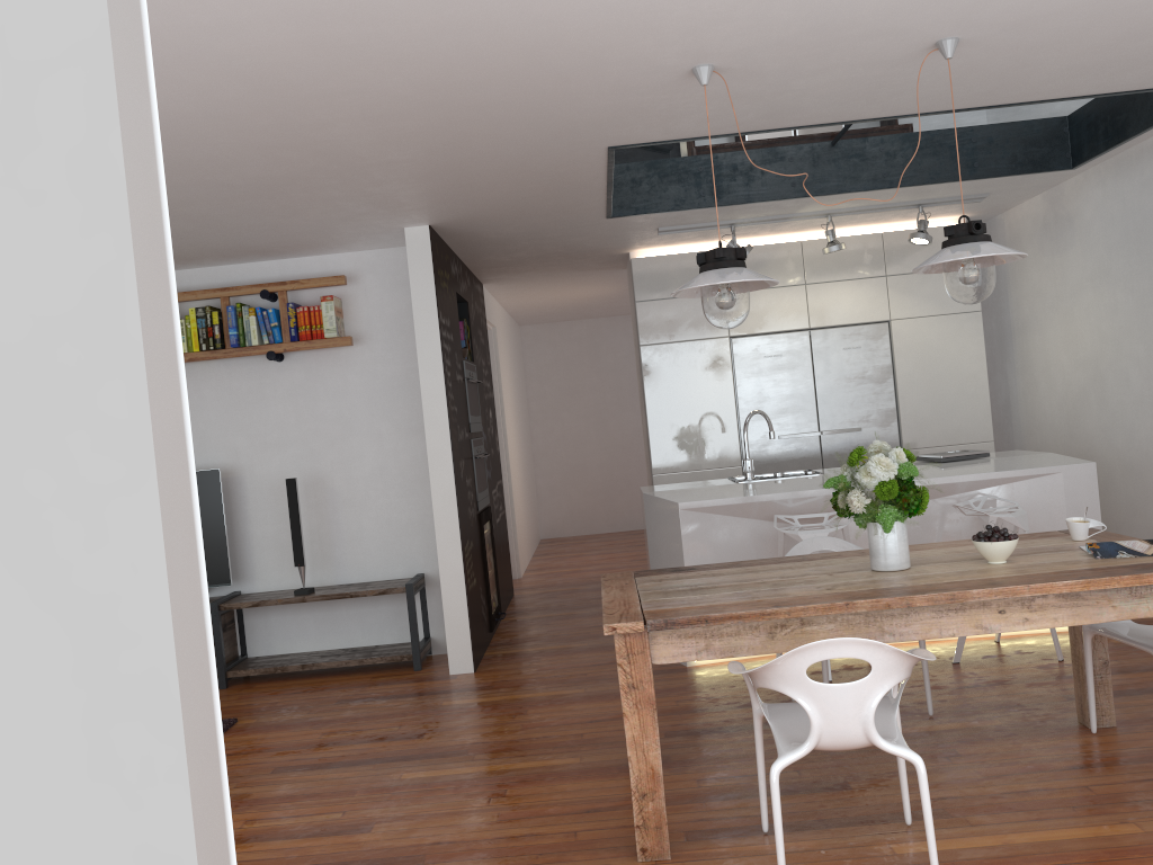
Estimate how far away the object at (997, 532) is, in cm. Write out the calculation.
Edge pixels: (972, 535), (1018, 535)
Actual size ~ 15.5 cm
Size in the image = 1018 - 972 = 46 px
Focal length ~ 1000 px
Distance = focal length * actual size / size in the image = 1000 * 15.5 / 46 = 337.0 cm
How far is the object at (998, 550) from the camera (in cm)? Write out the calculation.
Edge pixels: (973, 544), (1018, 542)
Actual size ~ 14.8 cm
Size in the image = sqrt((1018 - 973)**2 + (544 - 542)**2) = 45 px
Distance = focal length * actual size / size in the image = 1000 * 14.8 / 45 = 328.9 cm
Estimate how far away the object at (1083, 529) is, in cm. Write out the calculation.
Edge pixels: (1068, 530), (1106, 525)
Actual size ~ 13.7 cm
Size in the image = sqrt((1106 - 1068)**2 + (530 - 525)**2) = 38 px
Distance = focal length * actual size / size in the image = 1000 * 13.7 / 38 = 360.5 cm
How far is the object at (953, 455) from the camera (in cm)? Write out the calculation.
Edge pixels: (916, 458), (990, 453)
Actual size ~ 42.9 cm
Size in the image = sqrt((990 - 916)**2 + (458 - 453)**2) = 74 px
Distance = focal length * actual size / size in the image = 1000 * 42.9 / 74 = 579.7 cm
